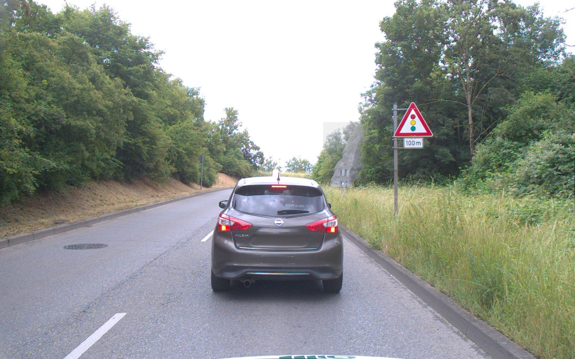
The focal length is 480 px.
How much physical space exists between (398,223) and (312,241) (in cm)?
328

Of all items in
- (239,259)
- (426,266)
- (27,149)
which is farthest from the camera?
(27,149)

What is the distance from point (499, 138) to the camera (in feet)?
73.1

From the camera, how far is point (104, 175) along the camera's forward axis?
2342cm

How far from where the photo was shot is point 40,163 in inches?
495

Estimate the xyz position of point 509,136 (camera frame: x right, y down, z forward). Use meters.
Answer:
(10.58, -1.85, 23.53)

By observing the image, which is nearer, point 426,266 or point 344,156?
point 426,266

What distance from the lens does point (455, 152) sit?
31880mm

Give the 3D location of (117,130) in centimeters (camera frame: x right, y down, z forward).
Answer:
(-622, -157, 1719)

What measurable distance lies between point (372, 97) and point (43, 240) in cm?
2679

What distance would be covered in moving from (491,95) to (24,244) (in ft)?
85.2

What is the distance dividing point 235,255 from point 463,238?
9.56ft

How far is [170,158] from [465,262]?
29874 mm

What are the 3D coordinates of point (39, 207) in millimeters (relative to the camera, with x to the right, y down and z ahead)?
(-7923, 921, 15183)

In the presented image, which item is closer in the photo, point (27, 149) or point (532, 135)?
point (27, 149)

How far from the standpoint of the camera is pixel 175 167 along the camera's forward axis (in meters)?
34.8

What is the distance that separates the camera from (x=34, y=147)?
13905 millimetres

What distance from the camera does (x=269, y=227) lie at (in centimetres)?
599

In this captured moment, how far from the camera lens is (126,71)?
2389 centimetres

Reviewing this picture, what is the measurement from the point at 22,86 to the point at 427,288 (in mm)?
11845

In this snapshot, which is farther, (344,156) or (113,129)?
(344,156)

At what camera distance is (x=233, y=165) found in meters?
71.9

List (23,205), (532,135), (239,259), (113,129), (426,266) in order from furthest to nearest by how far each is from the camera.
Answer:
(532,135) → (113,129) → (23,205) → (426,266) → (239,259)
